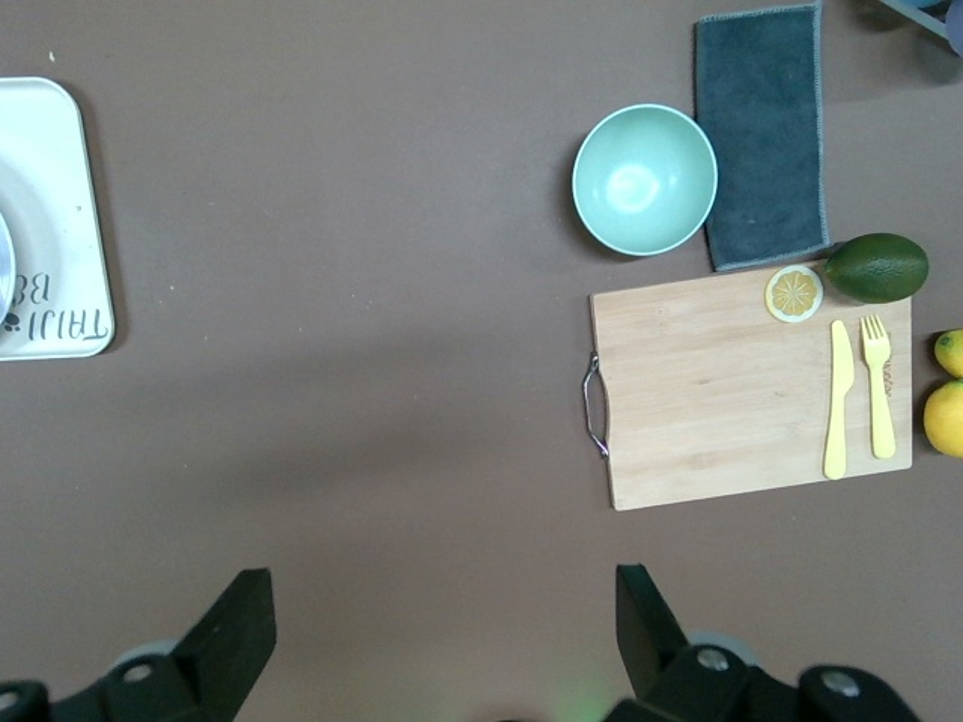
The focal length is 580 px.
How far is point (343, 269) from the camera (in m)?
0.586
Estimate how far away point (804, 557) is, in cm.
65.1
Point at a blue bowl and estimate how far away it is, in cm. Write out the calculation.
Location: (647, 172)
Endpoints: (591, 233), (698, 127)
Span in the image = √((698 − 591)² + (233 − 127)²) = 151 px
Physical span ≈ 13.5 cm
Distance = focal length × physical span / span in the image = 580 × 13.5 / 151 = 51.9 cm
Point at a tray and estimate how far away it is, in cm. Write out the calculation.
Location: (62, 315)
Endpoints: (57, 84), (57, 357)
Span in the image = 357 − 84 = 273 px
Physical span ≈ 26.3 cm
Distance = focal length × physical span / span in the image = 580 × 26.3 / 273 = 55.9 cm
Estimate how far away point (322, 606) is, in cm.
64.7
